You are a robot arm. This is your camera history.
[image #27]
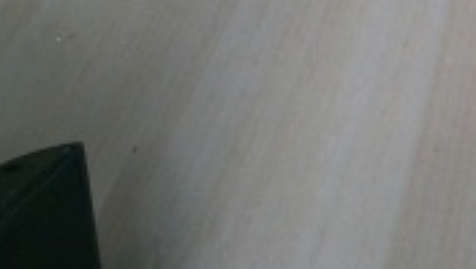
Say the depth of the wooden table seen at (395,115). approx. 4.2 inches
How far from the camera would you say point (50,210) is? approx. 3.0 inches
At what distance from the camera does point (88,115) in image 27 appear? approx. 4.5 inches
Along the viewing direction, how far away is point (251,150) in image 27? approx. 4.2 inches
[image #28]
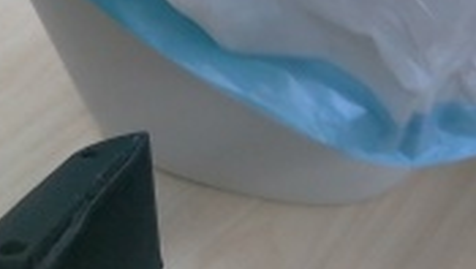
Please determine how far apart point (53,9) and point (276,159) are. approx. 4.0 inches
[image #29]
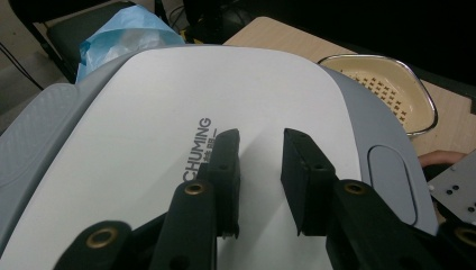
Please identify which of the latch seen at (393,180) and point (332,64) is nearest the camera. the latch seen at (393,180)
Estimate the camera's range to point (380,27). approx. 50.1 inches
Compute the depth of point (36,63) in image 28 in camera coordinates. approx. 13.1 inches
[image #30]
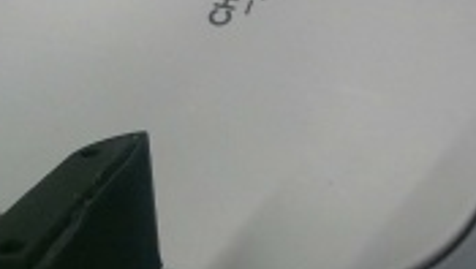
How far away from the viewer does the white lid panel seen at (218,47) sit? approx. 6.4 inches
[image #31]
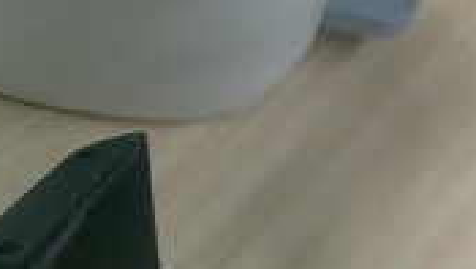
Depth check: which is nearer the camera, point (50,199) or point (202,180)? point (50,199)
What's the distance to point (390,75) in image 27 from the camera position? approx. 4.4 inches
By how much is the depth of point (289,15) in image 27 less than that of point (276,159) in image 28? 5.1 inches
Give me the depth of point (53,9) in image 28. approx. 8.2 inches
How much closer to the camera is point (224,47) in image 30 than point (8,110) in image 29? 43.0 inches
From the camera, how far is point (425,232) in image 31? approx. 7.2 inches
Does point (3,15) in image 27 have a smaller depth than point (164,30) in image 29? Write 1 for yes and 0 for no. 1
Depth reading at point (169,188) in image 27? approx. 4.2 inches
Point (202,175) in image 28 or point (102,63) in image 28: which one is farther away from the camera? point (202,175) in image 28
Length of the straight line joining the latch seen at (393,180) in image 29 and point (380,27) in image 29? approx. 57.4 inches
